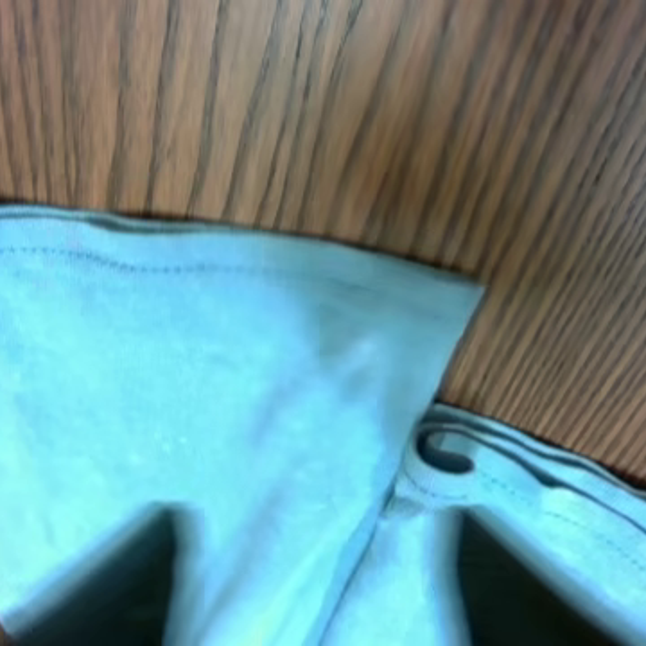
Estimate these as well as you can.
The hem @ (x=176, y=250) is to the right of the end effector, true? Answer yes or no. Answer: no
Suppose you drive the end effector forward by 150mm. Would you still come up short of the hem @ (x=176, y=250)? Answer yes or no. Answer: no
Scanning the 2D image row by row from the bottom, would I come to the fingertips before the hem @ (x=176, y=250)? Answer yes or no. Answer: yes
